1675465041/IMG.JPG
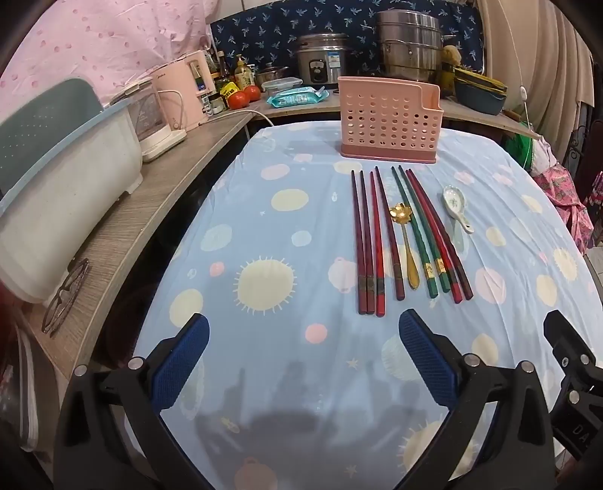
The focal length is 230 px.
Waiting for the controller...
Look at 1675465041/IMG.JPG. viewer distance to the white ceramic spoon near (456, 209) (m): 0.27
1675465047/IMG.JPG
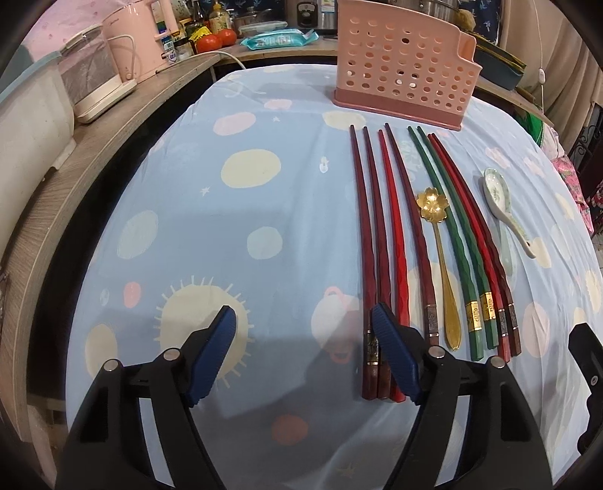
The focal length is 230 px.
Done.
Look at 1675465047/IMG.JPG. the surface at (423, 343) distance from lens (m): 0.08
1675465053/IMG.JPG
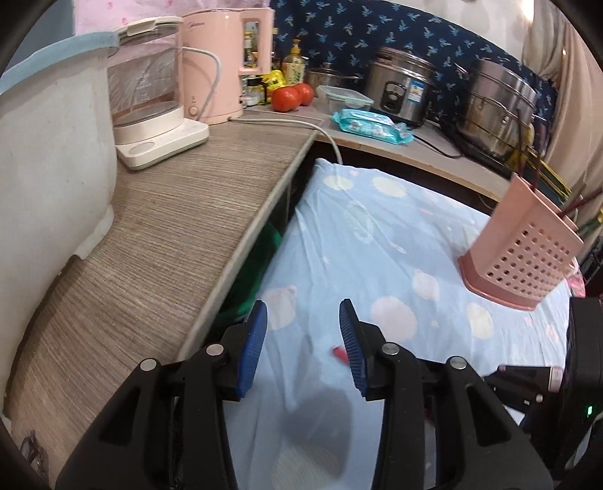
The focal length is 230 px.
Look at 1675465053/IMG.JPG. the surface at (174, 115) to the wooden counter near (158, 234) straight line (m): 0.23
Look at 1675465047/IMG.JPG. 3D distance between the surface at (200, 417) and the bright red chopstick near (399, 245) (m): 0.16
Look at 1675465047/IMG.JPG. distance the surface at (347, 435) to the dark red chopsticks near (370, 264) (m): 0.10
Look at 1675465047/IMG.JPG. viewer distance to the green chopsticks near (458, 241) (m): 0.14
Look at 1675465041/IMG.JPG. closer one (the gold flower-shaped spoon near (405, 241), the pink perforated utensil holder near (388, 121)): gold flower-shaped spoon
